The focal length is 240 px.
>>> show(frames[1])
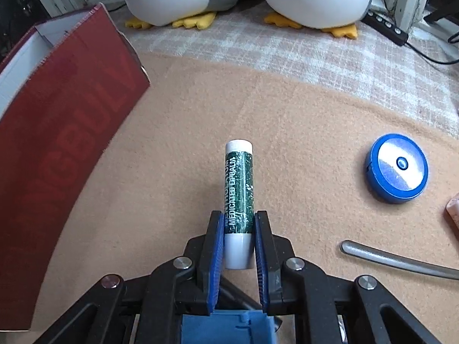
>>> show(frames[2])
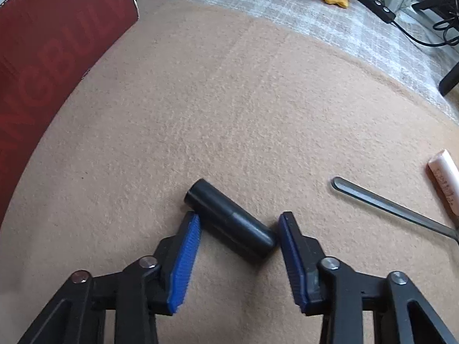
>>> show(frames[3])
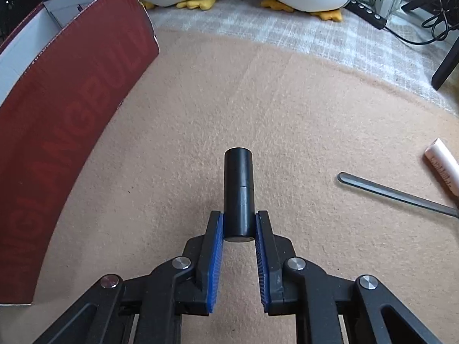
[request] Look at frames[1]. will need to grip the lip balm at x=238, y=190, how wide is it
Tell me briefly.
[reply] Just about 1.5 cm.
